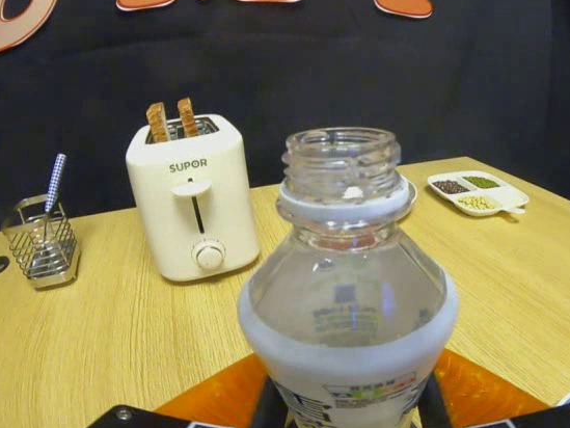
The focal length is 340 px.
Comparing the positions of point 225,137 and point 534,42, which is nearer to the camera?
point 225,137

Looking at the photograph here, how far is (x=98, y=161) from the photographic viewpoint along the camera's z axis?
21.09 inches

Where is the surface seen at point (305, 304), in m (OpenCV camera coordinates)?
(0.005, 0.026, 0.082)

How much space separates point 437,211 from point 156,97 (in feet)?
1.659

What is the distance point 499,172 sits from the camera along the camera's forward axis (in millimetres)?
640

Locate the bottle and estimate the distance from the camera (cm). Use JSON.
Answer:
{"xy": [348, 337], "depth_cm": 7.6}

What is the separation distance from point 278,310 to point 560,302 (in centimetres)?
34.9

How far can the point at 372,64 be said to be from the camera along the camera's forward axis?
61.1 cm

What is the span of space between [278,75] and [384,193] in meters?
0.565

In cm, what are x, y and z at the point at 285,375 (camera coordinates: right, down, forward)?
(-0.2, 5.1, 8.5)

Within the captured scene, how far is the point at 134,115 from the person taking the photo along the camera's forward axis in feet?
1.716

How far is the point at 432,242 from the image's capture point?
1.304 feet

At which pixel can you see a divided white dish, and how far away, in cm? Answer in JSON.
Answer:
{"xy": [478, 193], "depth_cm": 50.7}

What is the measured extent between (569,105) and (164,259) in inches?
45.68

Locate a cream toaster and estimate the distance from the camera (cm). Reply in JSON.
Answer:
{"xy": [193, 197], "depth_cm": 29.1}

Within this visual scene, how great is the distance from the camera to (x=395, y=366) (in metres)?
0.073

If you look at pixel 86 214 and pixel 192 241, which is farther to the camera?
pixel 86 214

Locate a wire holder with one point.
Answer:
(41, 241)

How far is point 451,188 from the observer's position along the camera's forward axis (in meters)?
0.531

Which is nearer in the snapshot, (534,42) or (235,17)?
(235,17)

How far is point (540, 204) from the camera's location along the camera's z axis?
47.5 centimetres
